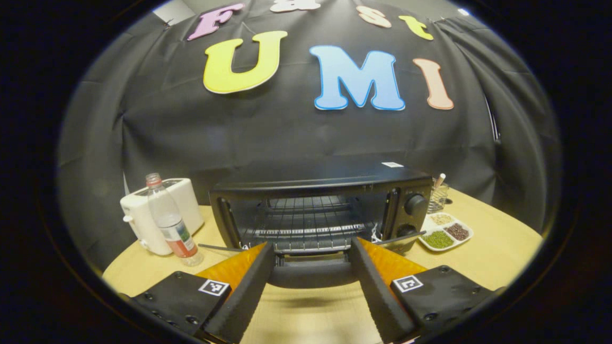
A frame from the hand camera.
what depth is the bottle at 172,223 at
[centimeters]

23.8 centimeters

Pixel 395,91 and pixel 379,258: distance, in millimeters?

669 millimeters

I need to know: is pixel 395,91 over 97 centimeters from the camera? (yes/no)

no

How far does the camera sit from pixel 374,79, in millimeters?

518 millimeters

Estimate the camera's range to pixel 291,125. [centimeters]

54.8 centimeters

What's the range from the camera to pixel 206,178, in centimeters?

58.0 centimeters

